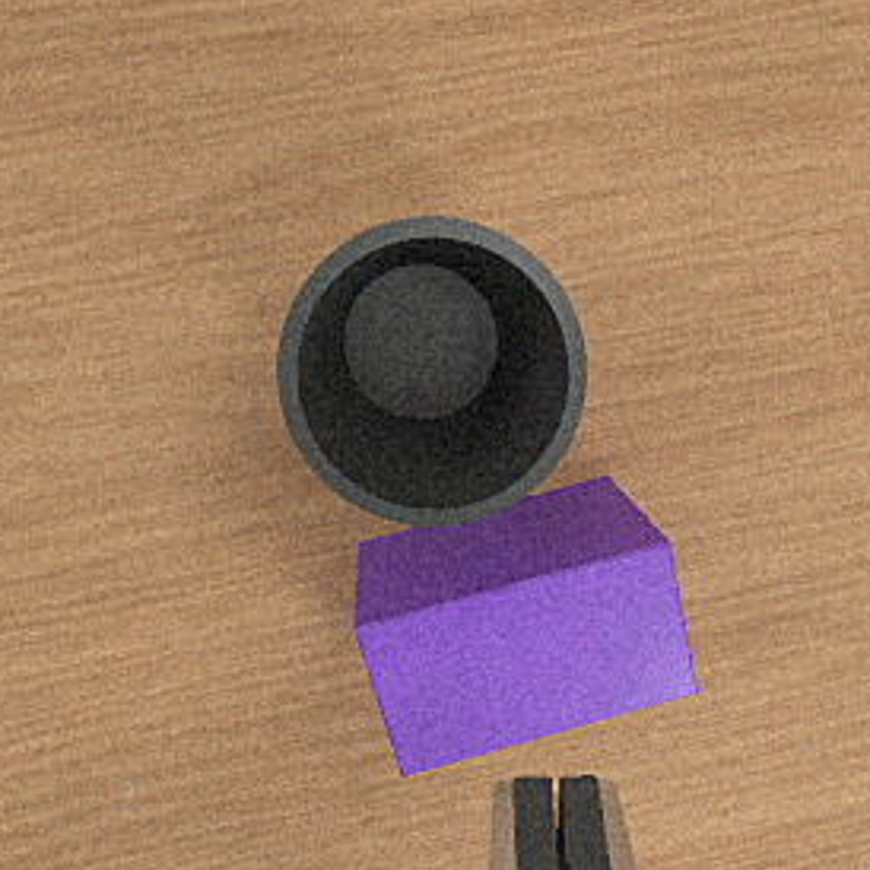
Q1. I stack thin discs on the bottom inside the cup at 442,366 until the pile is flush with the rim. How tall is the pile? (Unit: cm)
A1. 6

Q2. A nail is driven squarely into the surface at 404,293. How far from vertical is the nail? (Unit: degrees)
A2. 0

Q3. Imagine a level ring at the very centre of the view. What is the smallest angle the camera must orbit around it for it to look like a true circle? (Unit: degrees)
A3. 12

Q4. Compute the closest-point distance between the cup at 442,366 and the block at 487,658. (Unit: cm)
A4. 2

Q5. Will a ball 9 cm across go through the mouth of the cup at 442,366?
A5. nope

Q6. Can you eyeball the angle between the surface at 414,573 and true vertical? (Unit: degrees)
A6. 0

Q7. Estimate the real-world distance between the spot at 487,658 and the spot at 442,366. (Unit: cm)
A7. 8

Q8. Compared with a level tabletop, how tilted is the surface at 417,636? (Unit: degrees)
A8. 0

